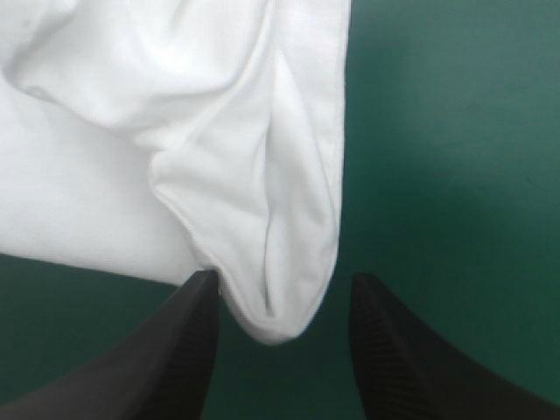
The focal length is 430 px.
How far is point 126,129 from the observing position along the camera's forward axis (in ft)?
0.37

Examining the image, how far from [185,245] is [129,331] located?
44mm

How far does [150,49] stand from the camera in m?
0.11

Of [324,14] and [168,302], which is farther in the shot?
[324,14]

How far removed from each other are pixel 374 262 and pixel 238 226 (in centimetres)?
4.7

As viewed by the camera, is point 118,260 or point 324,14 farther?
point 118,260

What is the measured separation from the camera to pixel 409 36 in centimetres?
12.3

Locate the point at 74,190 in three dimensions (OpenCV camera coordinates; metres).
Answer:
(-0.068, 0.000, 0.146)

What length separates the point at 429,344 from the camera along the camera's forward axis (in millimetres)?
83

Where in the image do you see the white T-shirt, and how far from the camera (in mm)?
(219, 131), 117 mm

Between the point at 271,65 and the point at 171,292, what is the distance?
8.8cm

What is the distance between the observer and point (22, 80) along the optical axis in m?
0.10

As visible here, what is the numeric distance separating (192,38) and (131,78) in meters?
0.02

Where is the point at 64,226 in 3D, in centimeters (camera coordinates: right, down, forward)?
(-7.4, 1.2, 14.9)

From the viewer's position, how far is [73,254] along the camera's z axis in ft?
0.50

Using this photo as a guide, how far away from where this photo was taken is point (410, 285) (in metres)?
0.14

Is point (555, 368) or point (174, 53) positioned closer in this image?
point (174, 53)

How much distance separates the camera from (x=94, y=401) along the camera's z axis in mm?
62
